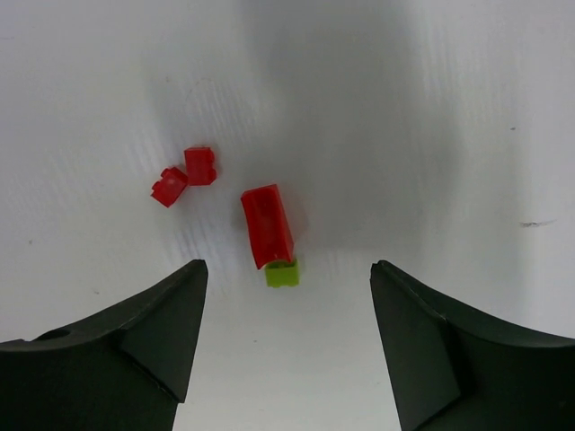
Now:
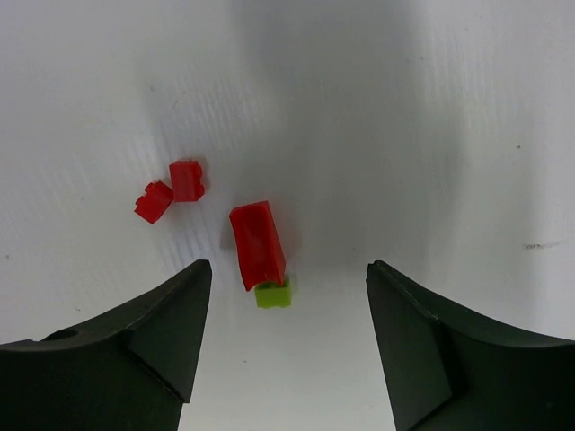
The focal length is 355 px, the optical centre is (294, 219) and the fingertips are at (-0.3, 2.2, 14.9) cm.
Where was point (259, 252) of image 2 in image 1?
[269, 233]
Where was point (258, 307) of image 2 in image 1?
[268, 286]
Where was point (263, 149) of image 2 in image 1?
[272, 135]
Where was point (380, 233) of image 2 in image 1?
[381, 214]
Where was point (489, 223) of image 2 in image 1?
[485, 202]
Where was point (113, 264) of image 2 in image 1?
[131, 246]
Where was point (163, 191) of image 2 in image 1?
[178, 176]
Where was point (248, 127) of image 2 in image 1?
[258, 116]
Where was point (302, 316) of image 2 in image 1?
[310, 294]
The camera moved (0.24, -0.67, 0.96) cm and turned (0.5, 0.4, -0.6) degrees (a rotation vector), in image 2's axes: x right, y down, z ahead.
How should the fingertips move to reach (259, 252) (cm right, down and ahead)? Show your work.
Match in image 1: (269, 233)
Lens distortion: small
Without the rotation = (269, 233) rotated by (-0.5, -0.4, 0.6) degrees = (266, 236)
Parallax in y = 236 - 252 = -16 px
Pixels from centre = 236 - 219 = 17 px
Depth = (focal length × move down - pixels from centre × move ahead) / parallax = (355 × (-0.67) - 17 × 0.96) / (-16) = (-237.85 - 16.32) / (-16) = -254.17 / (-16) = 15.9 cm
Right of the camera = (x - centre x) × depth / focal length = (259 - 294) × 15.9 / 355 = -1.6 cm
Down from the camera = (y - centre y) × depth / focal length = (252 - 219) × 15.9 / 355 = 1.5 cm
Offset = (right, down, depth) - fingertips = (-1.6, 1.5, 15.9) - (-0.3, 2.2, 14.9) = (-1.3, -0.7, 1.0) cm
Would closing now pinch that exact spot? maybe
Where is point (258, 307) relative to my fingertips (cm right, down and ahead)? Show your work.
Match in image 1: (268, 286)
Lens distortion: small
Without the rotation = (268, 286) rotated by (-0.5, -0.4, 0.6) degrees = (265, 289)
Parallax in y = 289 - 307 = -18 px
Pixels from centre = 289 - 219 = 70 px
Depth = (focal length × move down - pixels from centre × move ahead) / parallax = (355 × (-0.67) - 70 × 0.96) / (-18) = (-237.85 - 67.2) / (-18) = -305.05 / (-18) = 16.9 cm
Right of the camera = (x - centre x) × depth / focal length = (258 - 294) × 16.9 / 355 = -1.7 cm
Down from the camera = (y - centre y) × depth / focal length = (307 - 219) × 16.9 / 355 = 4.2 cm
Offset = (right, down, depth) - fingertips = (-1.7, 4.2, 16.9) - (-0.3, 2.2, 14.9) = (-1.4, 2.0, 2.0) cm
Would closing now pinch that exact spot? no
